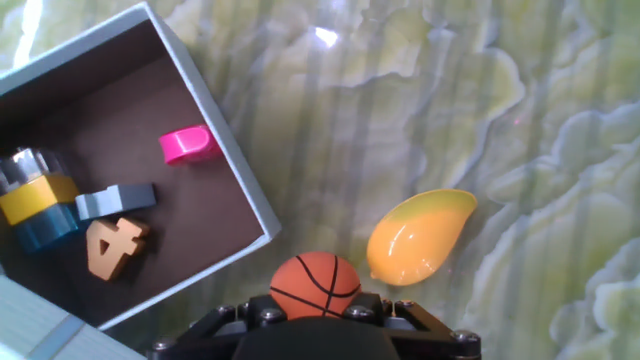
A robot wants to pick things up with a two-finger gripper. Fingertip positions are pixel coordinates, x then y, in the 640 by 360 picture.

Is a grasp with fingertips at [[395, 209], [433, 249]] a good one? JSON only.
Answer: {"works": false, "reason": "too_narrow"}

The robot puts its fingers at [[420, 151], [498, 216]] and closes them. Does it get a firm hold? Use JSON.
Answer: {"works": false, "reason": "slips"}

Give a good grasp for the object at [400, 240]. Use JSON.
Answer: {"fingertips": [[370, 201], [454, 257]]}

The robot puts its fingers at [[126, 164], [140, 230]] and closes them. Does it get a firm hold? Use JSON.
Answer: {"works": true}

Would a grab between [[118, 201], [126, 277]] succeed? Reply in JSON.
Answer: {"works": false, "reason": "finger_hits_object"}

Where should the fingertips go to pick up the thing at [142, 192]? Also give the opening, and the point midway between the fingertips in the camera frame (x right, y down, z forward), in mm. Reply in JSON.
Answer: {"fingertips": [[134, 239], [139, 154]], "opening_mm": 57, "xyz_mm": [-124, 14, 303]}

